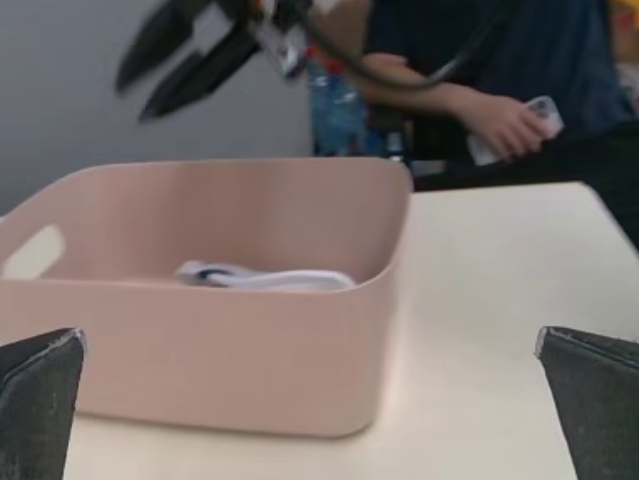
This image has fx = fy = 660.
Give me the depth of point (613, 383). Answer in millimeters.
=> 83 millimeters
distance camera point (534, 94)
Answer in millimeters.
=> 1101 millimeters
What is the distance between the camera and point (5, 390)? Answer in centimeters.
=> 6.7 centimeters
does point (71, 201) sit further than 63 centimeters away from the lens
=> no
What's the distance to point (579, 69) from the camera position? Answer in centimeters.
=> 109.2 centimeters
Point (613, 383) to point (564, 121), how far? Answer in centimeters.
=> 110.6 centimeters
